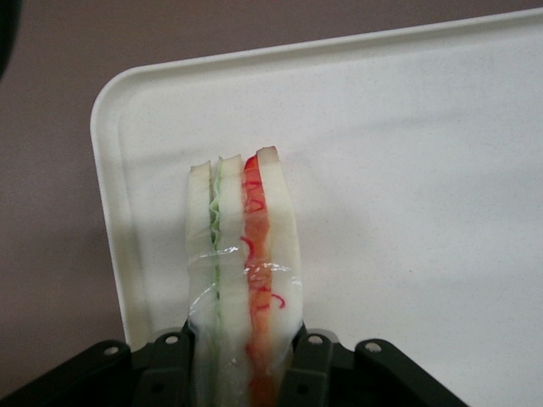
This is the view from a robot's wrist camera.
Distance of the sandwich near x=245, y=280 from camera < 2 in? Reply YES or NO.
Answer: NO
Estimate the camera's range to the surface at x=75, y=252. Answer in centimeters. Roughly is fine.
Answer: Somewhere near 21 cm.
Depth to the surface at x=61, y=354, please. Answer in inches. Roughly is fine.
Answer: The camera is 8 in from the surface at x=61, y=354.
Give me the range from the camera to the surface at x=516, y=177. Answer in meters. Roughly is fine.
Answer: Close to 0.19 m.
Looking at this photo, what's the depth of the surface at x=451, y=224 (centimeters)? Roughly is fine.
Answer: About 20 cm.
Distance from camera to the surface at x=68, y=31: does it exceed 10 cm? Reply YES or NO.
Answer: YES
